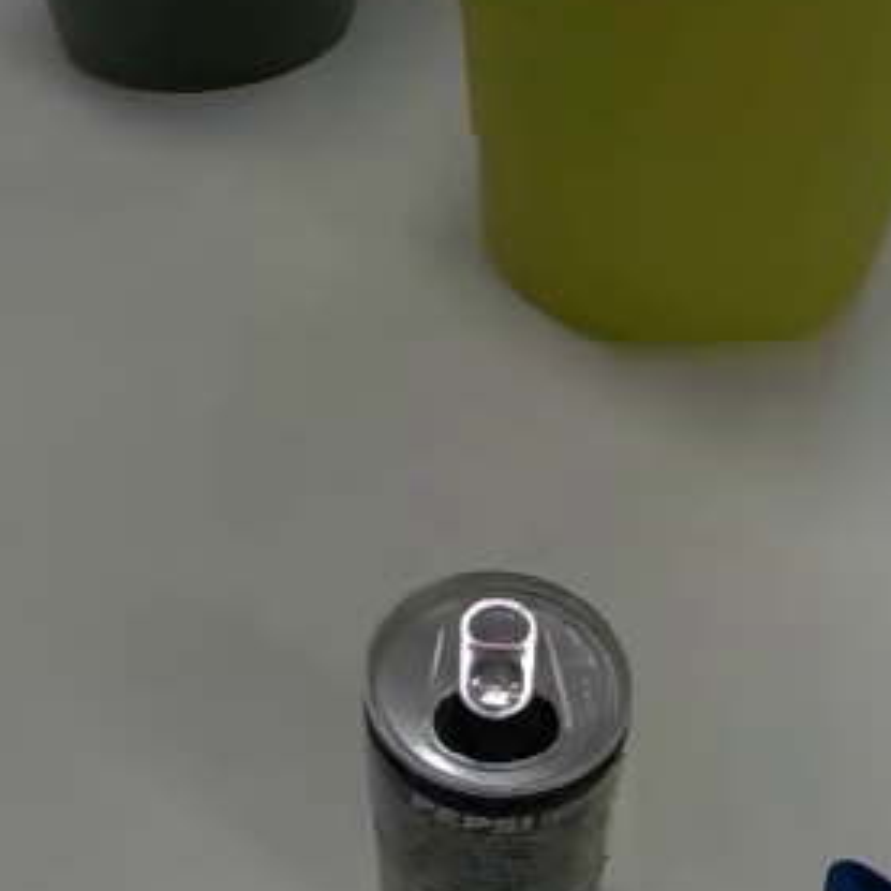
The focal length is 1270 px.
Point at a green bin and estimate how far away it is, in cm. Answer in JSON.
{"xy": [747, 1], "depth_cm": 35.2}
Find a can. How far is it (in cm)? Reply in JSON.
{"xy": [496, 808], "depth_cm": 23.0}
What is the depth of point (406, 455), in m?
0.43
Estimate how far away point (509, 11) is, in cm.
39.5
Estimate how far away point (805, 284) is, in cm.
44.3
